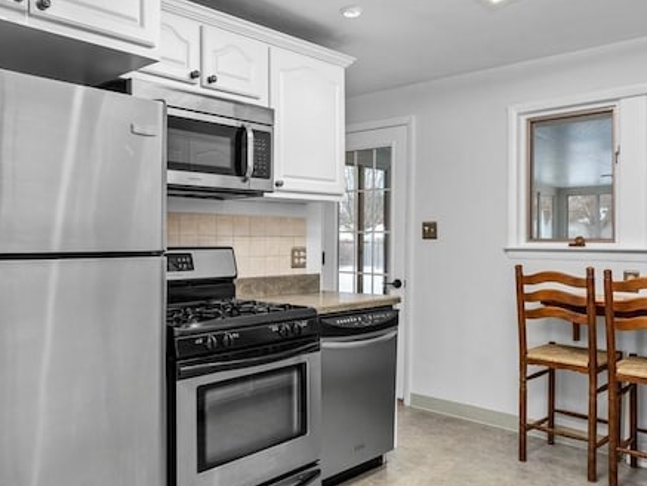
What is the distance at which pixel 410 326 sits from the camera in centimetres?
432

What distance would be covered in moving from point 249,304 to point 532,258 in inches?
77.9

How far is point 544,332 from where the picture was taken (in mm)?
3675

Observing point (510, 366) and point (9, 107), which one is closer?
point (9, 107)

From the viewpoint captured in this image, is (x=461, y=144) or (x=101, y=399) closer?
(x=101, y=399)

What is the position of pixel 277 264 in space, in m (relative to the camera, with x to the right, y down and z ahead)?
(-0.27, 0.12, 3.39)

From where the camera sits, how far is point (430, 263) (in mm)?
4226

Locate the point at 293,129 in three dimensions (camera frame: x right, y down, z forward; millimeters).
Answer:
(-152, -578, 2993)

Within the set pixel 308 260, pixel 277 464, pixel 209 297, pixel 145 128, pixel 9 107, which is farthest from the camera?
pixel 308 260

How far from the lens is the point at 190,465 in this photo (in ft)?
6.83

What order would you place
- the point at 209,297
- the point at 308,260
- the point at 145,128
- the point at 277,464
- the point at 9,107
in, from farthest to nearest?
the point at 308,260 > the point at 209,297 > the point at 277,464 > the point at 145,128 > the point at 9,107

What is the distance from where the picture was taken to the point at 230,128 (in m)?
2.61

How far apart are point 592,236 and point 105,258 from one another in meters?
2.88

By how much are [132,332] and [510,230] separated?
2.68 meters

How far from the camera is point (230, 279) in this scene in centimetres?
294

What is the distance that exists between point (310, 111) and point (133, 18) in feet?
3.87

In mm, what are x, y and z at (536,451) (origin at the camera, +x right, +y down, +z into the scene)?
(1237, 1207, 3426)

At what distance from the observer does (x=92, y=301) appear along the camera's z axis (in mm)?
1760

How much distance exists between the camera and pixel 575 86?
3.55 m

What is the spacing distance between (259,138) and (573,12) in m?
1.67

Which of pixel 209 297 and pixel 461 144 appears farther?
pixel 461 144

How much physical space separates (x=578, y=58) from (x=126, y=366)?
10.2ft

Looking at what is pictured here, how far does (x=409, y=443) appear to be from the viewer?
3.52 metres
